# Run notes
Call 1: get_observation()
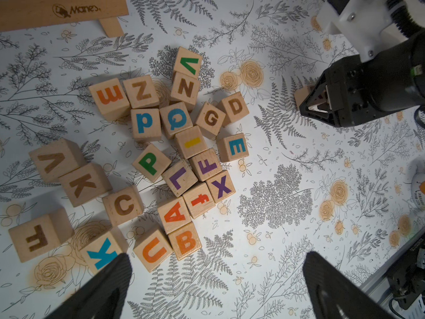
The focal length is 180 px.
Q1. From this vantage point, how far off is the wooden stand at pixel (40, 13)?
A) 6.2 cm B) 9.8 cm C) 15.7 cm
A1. C

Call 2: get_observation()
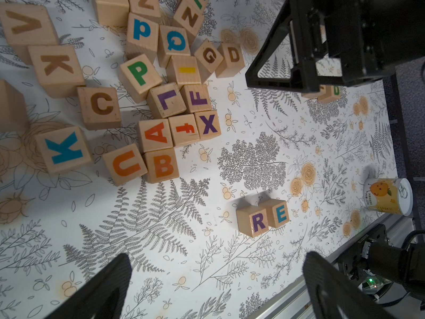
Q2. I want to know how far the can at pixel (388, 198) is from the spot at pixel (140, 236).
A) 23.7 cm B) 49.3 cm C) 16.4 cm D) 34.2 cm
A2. B

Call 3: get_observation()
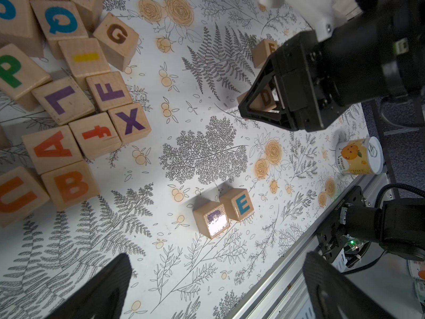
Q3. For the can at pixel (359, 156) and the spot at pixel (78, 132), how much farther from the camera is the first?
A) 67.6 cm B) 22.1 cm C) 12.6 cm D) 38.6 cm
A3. B

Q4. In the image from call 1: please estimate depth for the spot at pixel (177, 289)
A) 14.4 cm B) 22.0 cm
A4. B

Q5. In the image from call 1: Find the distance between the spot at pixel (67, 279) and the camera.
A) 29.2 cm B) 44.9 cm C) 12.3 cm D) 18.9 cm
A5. D

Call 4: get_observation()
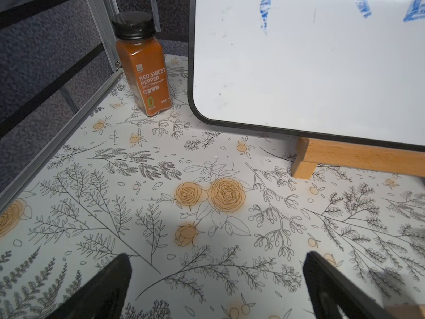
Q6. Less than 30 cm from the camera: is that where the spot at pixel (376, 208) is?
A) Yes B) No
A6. A

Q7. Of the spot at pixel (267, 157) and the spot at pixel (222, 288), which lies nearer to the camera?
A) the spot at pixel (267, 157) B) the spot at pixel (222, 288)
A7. B

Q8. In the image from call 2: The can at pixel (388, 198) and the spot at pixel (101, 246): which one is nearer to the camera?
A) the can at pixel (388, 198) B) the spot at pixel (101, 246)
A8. B

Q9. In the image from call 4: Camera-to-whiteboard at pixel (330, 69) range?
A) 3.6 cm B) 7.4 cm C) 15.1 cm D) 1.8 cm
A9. C

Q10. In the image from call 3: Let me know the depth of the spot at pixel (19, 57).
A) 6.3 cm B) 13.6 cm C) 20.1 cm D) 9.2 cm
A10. B

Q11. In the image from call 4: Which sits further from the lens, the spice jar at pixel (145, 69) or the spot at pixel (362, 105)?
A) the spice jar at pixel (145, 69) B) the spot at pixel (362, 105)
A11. A

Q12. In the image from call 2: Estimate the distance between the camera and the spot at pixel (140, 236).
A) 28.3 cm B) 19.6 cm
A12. B

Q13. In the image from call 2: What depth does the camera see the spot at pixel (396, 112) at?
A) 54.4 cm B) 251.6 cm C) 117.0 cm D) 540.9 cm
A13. A

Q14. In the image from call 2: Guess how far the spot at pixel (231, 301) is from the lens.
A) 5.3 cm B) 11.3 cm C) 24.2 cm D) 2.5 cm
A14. C

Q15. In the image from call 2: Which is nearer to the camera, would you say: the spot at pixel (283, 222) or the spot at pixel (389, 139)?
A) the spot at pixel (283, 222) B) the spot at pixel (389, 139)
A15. A

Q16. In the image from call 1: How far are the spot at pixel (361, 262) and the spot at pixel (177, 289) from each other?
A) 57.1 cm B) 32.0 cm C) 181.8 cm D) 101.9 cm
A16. B

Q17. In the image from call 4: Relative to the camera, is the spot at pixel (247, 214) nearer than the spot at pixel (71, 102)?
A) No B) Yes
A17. B

